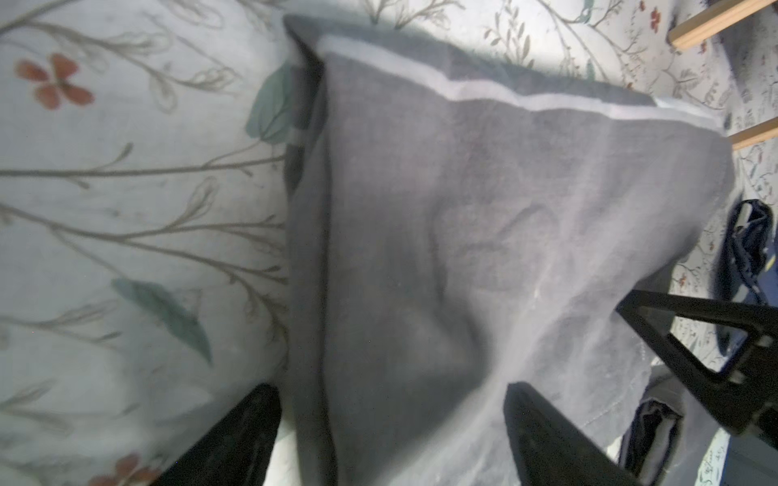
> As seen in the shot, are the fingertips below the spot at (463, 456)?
no
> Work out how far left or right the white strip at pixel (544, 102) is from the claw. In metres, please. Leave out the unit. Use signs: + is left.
-0.077
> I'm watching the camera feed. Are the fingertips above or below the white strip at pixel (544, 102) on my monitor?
below
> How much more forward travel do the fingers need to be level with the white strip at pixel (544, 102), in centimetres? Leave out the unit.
8.6
